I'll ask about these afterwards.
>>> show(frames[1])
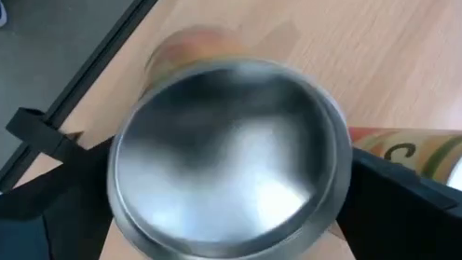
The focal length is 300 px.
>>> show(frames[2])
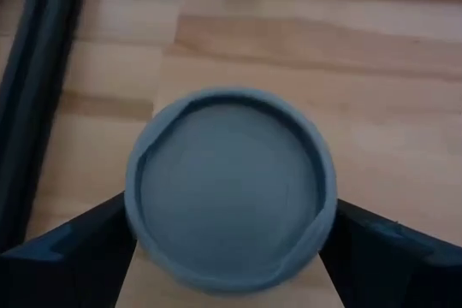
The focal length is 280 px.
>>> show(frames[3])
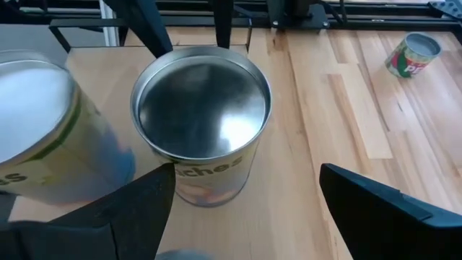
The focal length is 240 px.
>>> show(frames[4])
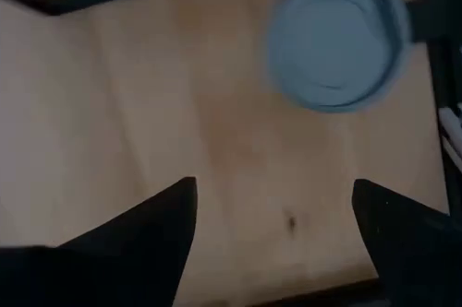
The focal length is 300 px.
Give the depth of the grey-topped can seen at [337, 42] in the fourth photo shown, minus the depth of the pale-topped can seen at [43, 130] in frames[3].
4.3cm
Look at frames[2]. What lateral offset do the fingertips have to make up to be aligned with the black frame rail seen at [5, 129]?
11.2cm left
